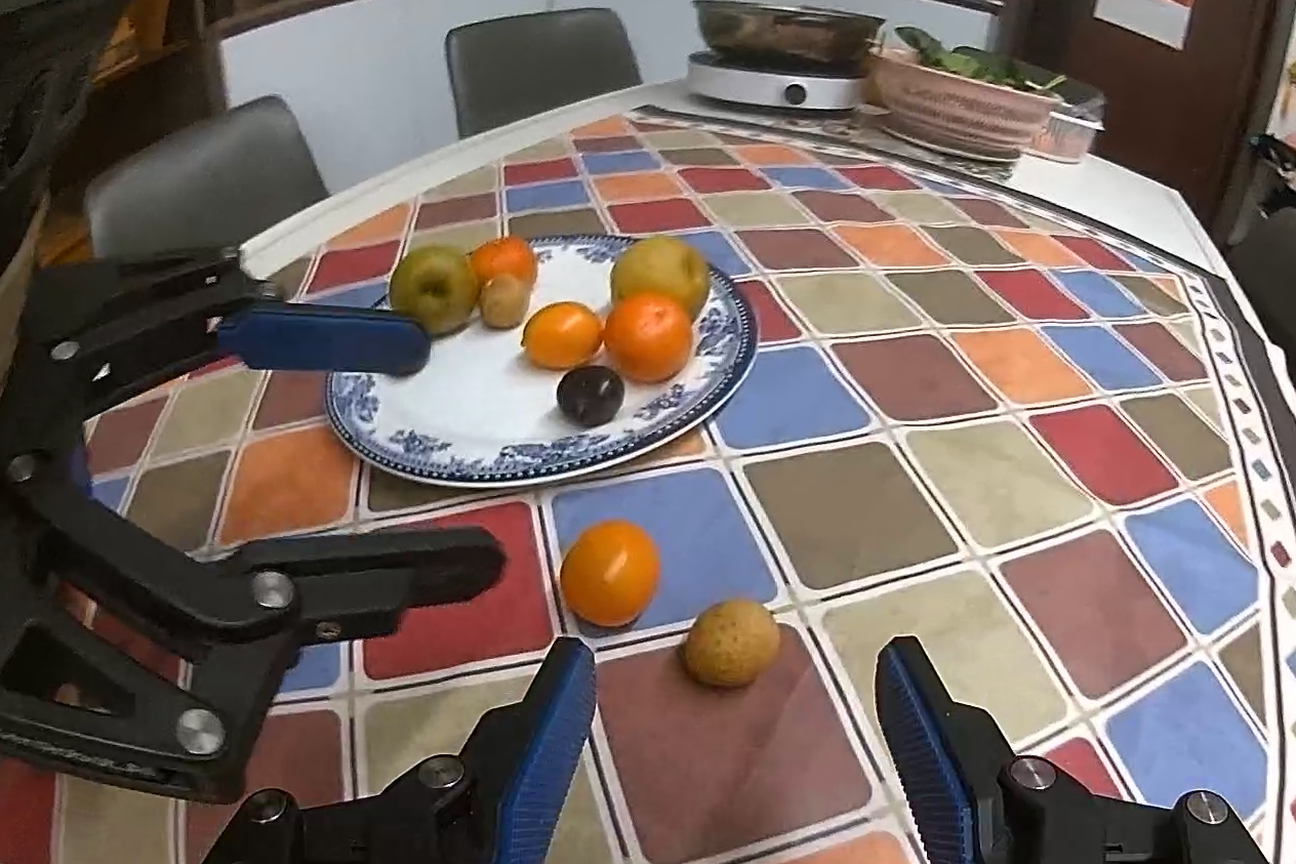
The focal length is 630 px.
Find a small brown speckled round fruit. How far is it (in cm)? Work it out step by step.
Pixel: (734, 642)
Edges: (684, 643), (779, 643)
Apparent span = 779 - 684 = 95 px
True span ≈ 2.7 cm
Distance = focal length * true span / apparent span = 630 * 2.7 / 95 = 17.9 cm
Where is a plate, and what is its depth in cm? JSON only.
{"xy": [478, 419], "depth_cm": 25.7}
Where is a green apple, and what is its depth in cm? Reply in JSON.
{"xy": [432, 285], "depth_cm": 27.9}
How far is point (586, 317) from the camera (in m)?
0.275
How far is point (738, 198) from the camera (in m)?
0.464
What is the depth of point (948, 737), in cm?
8.7
